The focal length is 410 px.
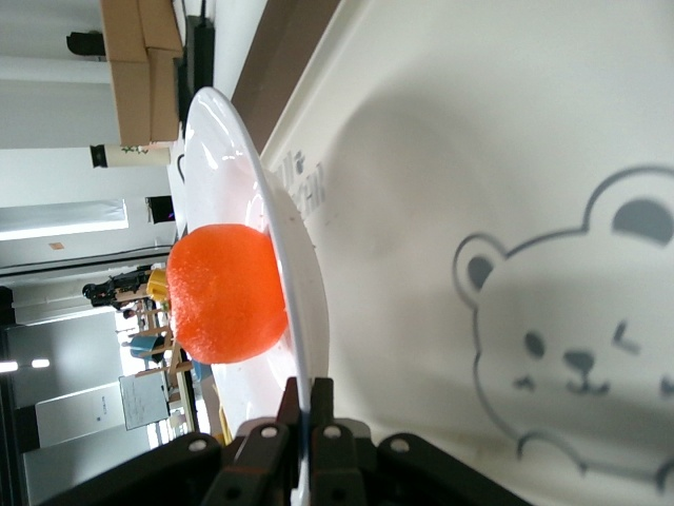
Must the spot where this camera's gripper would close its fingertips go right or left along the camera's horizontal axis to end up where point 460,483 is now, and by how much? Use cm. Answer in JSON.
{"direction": "right", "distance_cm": 3.9}

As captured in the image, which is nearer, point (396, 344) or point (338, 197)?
point (396, 344)

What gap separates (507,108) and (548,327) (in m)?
0.08

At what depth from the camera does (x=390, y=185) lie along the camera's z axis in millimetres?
217

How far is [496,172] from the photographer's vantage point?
0.520ft

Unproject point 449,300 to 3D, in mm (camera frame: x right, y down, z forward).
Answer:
(51, 22, 189)

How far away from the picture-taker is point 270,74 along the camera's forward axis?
0.36m

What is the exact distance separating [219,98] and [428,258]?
118 millimetres

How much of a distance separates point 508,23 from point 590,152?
0.190 feet

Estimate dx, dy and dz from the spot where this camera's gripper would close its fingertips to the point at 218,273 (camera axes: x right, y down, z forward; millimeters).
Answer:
(-42, -52, 13)

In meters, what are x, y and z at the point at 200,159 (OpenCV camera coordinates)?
(-0.080, -0.055, 0.235)

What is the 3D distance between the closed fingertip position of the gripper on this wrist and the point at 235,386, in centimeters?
12.1

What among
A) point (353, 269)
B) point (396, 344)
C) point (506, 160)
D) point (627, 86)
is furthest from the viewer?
point (353, 269)

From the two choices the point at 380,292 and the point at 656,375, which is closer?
the point at 656,375

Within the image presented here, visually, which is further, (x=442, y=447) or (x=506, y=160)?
(x=442, y=447)

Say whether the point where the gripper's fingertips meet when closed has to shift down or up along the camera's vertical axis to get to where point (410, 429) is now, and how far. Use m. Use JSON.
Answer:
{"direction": "down", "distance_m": 0.038}

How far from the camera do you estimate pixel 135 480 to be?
3.78 inches

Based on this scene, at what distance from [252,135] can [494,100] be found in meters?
0.31

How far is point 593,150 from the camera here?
0.12 metres

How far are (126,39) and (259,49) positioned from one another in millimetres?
441

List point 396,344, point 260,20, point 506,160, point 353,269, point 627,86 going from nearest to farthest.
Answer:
point 627,86 → point 506,160 → point 396,344 → point 353,269 → point 260,20

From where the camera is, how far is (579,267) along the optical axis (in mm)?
130

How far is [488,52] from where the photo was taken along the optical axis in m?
0.15

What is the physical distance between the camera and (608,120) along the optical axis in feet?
0.39

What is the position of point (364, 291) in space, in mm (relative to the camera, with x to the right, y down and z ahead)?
(16, 23, 252)

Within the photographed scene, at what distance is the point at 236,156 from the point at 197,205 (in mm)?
68

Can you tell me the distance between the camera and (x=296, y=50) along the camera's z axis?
0.30m
